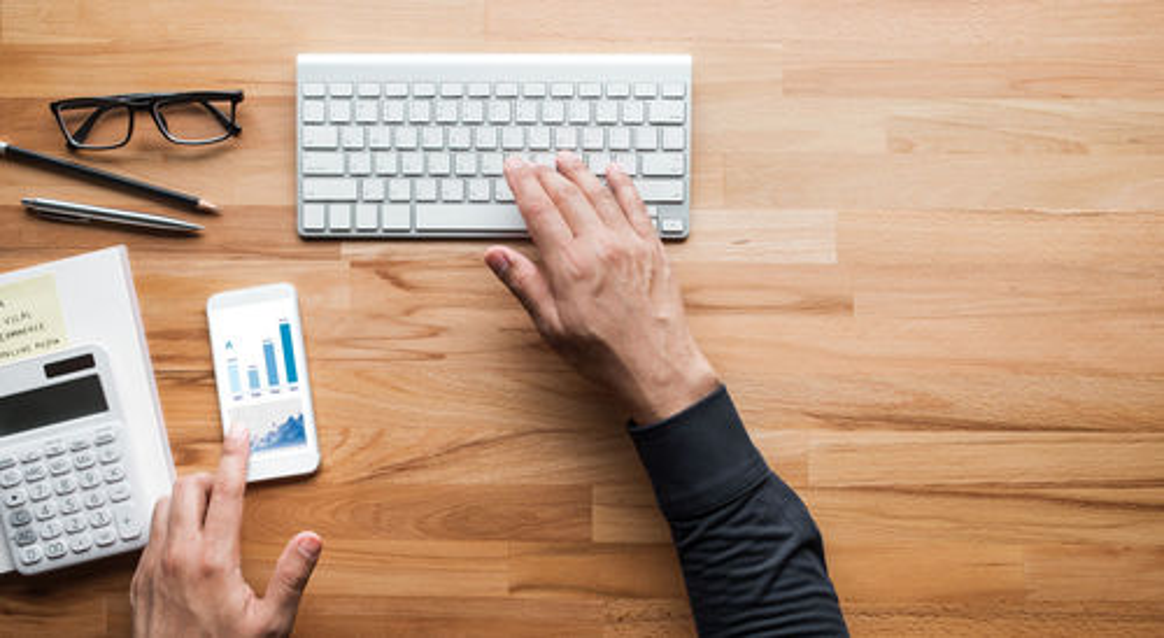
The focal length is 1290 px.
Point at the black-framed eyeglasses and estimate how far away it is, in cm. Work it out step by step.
Position in the image: (164, 110)
Edge pixels: (57, 122), (236, 110)
Size in pixels = √((236 - 57)² + (122 - 110)²) = 179 px
Real size ≈ 13.1 cm
Distance = focal length × real size / size in pixels = 1290 × 13.1 / 179 = 94.4 cm
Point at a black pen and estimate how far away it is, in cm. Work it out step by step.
Position in the image: (105, 215)
Edge pixels: (22, 201), (201, 229)
Size in pixels = √((201 - 22)² + (229 - 201)²) = 181 px
Real size ≈ 13.1 cm
Distance = focal length × real size / size in pixels = 1290 × 13.1 / 181 = 93.4 cm
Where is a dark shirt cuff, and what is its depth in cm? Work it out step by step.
Position in the image: (699, 457)
Edge pixels: (650, 476), (750, 438)
Size in pixels = √((750 - 650)² + (476 - 438)²) = 107 px
Real size ≈ 7.2 cm
Distance = focal length × real size / size in pixels = 1290 × 7.2 / 107 = 86.8 cm
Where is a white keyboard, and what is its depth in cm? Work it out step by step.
Position in the image: (469, 138)
Edge pixels: (296, 152), (687, 119)
Size in pixels = √((687 - 296)² + (152 - 119)²) = 392 px
Real size ≈ 28.0 cm
Distance = focal length × real size / size in pixels = 1290 × 28.0 / 392 = 92.1 cm
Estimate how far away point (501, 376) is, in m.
0.936
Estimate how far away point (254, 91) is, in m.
0.946
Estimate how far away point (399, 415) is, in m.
0.937
